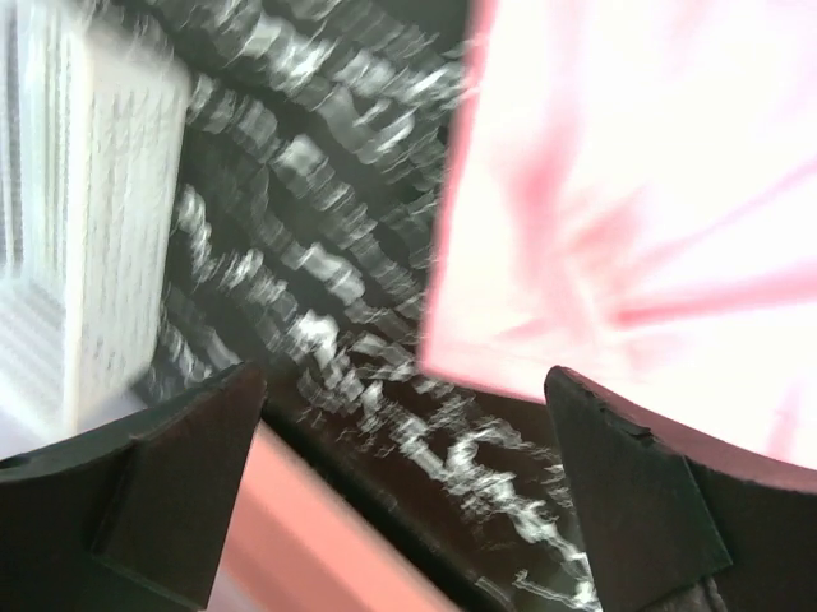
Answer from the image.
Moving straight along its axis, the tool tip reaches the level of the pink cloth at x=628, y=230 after 0.115 meters.
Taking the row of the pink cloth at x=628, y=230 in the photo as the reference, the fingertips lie below it.
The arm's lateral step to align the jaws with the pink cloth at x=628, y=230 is 0.113 meters to the right.
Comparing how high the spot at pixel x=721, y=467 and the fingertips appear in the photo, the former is lower.
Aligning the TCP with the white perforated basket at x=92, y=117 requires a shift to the left.
